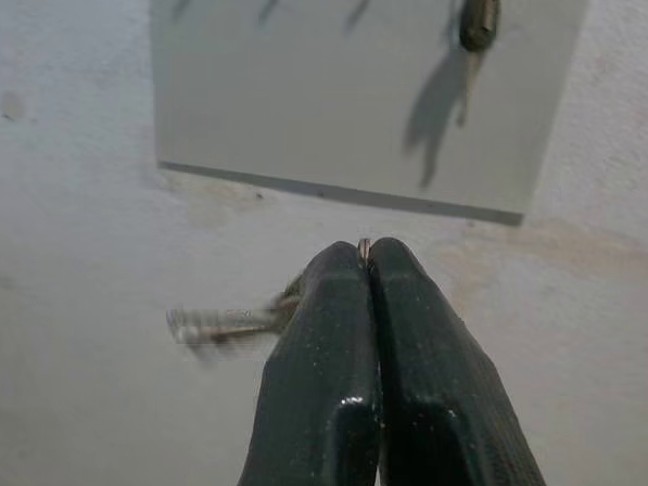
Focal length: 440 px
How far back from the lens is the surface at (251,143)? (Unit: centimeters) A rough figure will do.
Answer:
32 centimeters
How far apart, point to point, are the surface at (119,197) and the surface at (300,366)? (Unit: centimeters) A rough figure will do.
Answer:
36 centimeters
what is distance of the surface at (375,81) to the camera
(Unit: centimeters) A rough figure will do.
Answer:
28 centimeters
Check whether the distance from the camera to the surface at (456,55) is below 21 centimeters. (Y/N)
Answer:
N
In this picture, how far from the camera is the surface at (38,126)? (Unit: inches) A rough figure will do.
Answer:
15 inches
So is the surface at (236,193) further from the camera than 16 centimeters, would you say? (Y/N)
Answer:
Y
